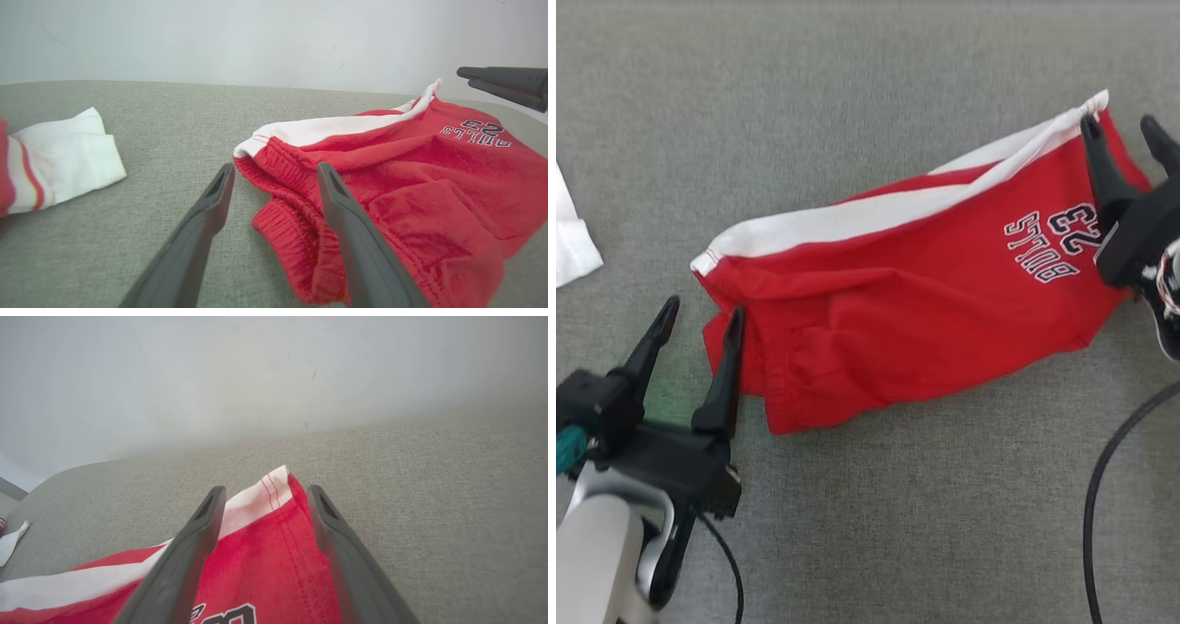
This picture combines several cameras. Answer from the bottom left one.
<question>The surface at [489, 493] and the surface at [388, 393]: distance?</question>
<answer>Going straight from the surface at [489, 493] to the surface at [388, 393] covers 215 millimetres.</answer>
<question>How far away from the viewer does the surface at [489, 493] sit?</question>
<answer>The surface at [489, 493] lies at roughly 140 millimetres from the camera.</answer>
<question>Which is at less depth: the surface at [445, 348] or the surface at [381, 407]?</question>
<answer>The surface at [445, 348] and the surface at [381, 407] differ in depth, and the closer of them is the surface at [445, 348].</answer>
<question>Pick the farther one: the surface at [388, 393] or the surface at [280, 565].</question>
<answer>Of the surface at [388, 393] and the surface at [280, 565], the more remote from the camera is the surface at [388, 393].</answer>
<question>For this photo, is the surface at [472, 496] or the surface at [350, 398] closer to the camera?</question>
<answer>The surface at [472, 496] and the surface at [350, 398] differ in depth, and the closer of them is the surface at [472, 496].</answer>
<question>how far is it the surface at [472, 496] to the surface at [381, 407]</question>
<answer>The distance from the surface at [472, 496] to the surface at [381, 407] is 223 millimetres.</answer>
